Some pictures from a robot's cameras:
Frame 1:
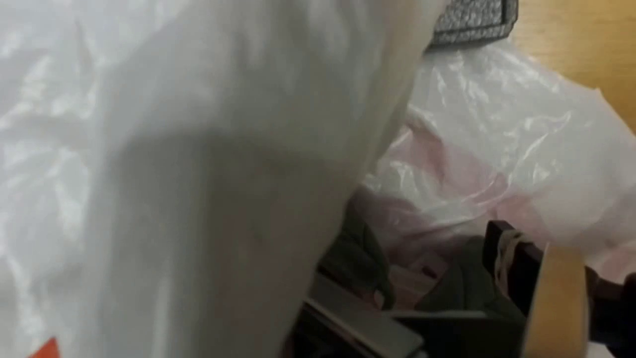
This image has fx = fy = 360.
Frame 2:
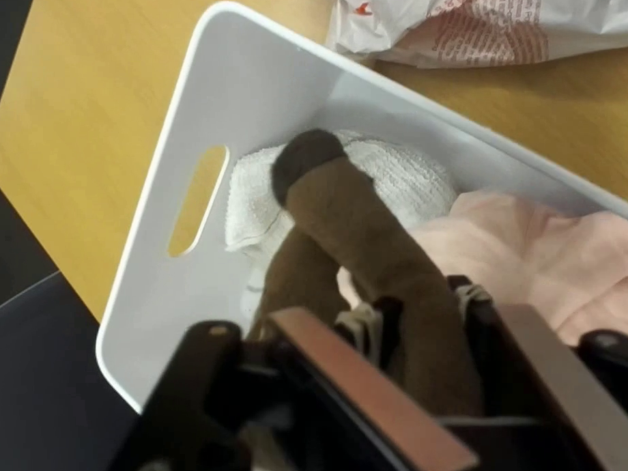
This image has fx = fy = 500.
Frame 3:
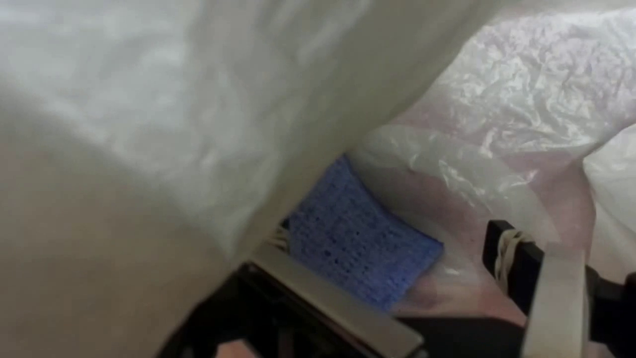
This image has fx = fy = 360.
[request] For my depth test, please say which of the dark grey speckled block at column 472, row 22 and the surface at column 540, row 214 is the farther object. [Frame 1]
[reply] The surface at column 540, row 214.
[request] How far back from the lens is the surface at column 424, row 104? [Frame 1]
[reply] 197 millimetres.
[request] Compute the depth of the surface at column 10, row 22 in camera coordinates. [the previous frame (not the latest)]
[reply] 2310 millimetres.
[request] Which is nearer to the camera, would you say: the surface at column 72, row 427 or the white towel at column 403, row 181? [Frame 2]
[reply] The white towel at column 403, row 181.
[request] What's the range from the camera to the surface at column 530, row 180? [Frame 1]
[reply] 199 millimetres.
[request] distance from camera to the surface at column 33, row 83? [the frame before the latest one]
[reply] 667 millimetres.
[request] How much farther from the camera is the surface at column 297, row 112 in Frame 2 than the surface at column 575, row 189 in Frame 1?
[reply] 209 millimetres.
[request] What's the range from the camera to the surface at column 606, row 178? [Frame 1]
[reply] 199 millimetres.
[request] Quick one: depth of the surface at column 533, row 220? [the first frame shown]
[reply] 199 millimetres.
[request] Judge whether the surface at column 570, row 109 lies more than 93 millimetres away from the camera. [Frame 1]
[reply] Yes.
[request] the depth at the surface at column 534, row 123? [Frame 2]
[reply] 354 millimetres.
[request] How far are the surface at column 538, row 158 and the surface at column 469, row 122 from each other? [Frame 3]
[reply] 36 millimetres.
